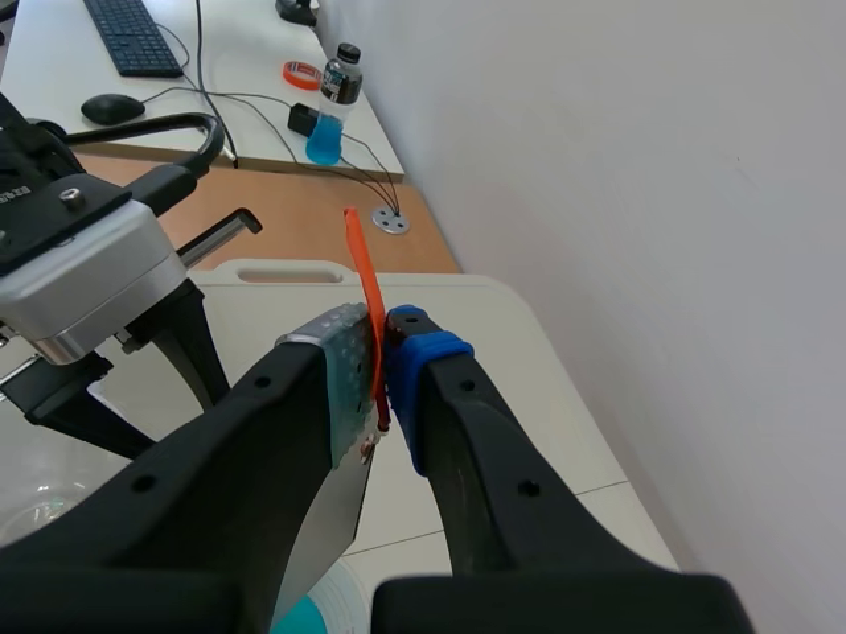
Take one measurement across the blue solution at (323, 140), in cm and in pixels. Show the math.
True size ≈ 9.1 cm
Opposite edges: (322, 164), (326, 116)
Size in the image = √((326 - 322)² + (164 - 116)²) = 48 px
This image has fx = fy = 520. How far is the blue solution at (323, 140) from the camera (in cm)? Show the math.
Distance = focal length · true size / size in the image = 520 · 9.1 / 48 = 98.6 cm
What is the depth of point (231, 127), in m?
0.968
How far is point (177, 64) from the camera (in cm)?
101.1
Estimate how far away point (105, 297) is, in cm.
13.2
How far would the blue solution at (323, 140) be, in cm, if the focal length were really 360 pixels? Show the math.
Distance = focal length · true size / size in the image = 360 · 9.1 / 48 = 68.2 cm
